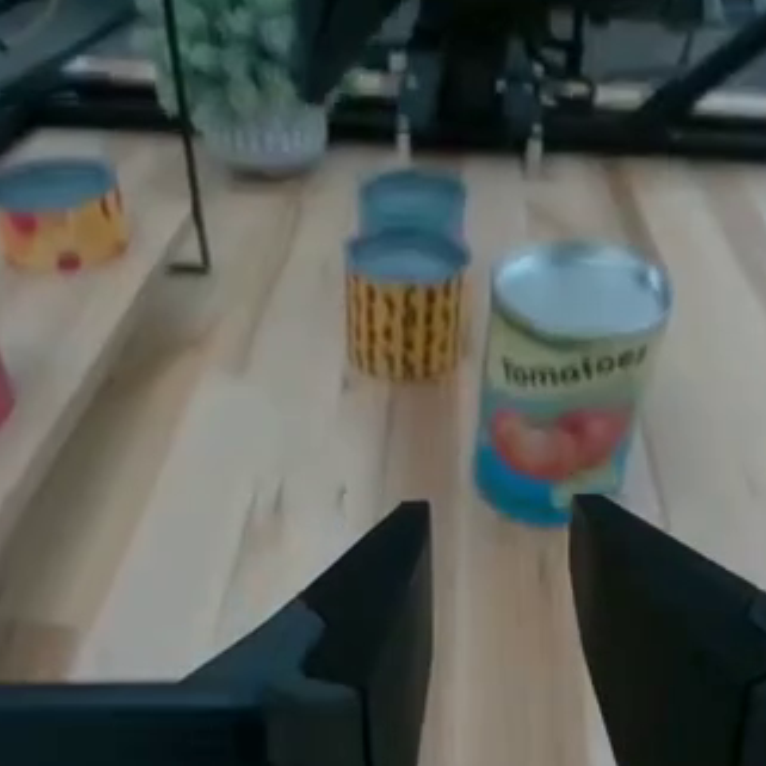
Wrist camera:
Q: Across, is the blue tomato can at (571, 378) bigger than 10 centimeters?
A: No
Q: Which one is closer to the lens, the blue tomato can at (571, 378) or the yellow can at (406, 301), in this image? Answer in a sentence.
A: That's the blue tomato can.
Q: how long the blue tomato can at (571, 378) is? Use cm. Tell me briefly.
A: 11.5 centimeters end to end.
